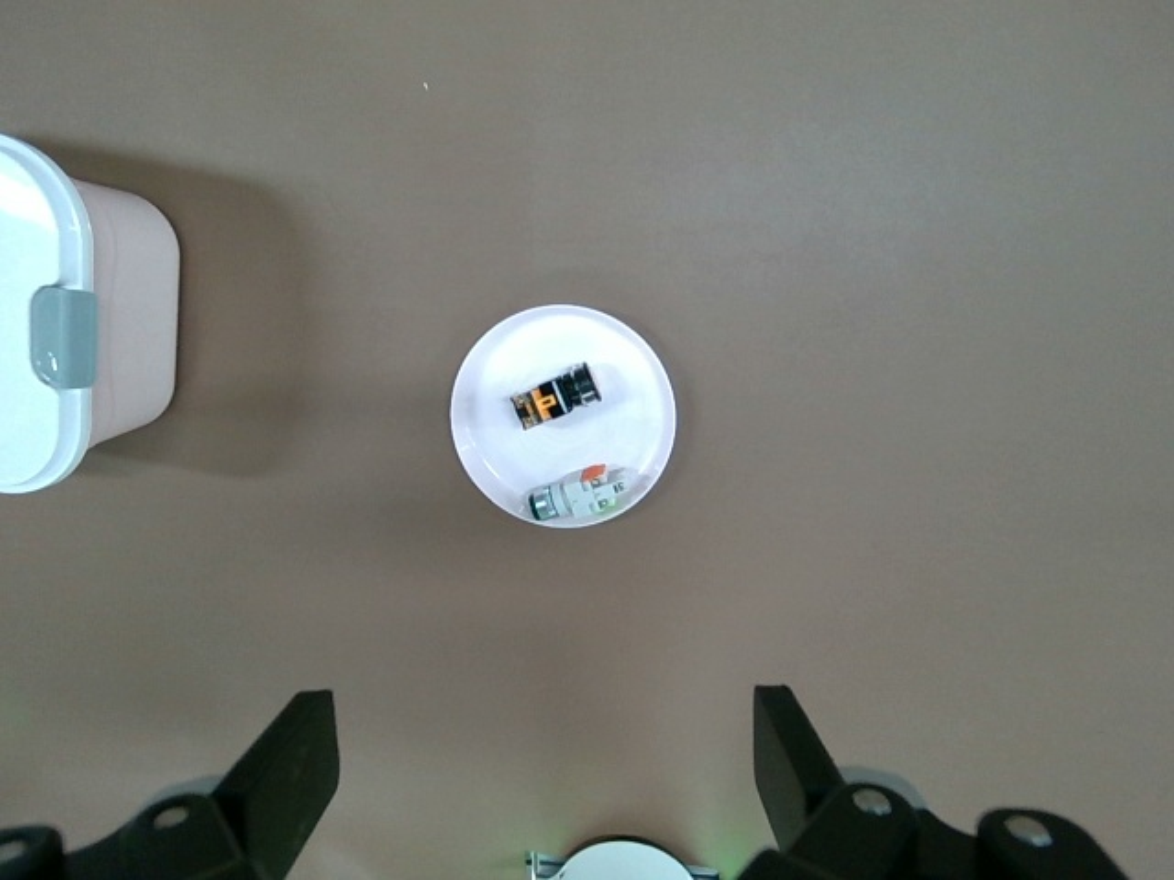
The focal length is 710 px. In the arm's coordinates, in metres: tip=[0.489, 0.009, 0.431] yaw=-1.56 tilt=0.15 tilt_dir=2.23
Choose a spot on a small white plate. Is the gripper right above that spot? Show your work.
Small white plate: pixel (626, 429)
Going straight down, the gripper lands at: (636, 409)
Offset right in the picture ≈ -0.007 m
Offset up in the picture ≈ -0.018 m
Picture right, in the arm's axes = (cos(yaw), sin(yaw)) = (cos(-1.56), sin(-1.56)) = (0.011, -1.000)
Picture up, in the arm's axes = (-sin(yaw), cos(yaw)) = (1.000, 0.011)
Move = offset right · picture right + offset up · picture up = -0.007 · (0.011, -1.000) + (-0.018) · (1.000, 0.011) = (-0.018, 0.007) m
New position = tip + move = (0.489, 0.009) + (-0.018, 0.007) = (0.471, 0.016) m
Distance to move = √((-0.018)² + 0.007²) = 0.019 m
Lined up (within 0.02 m)? 0.019 < 0.02, so yes
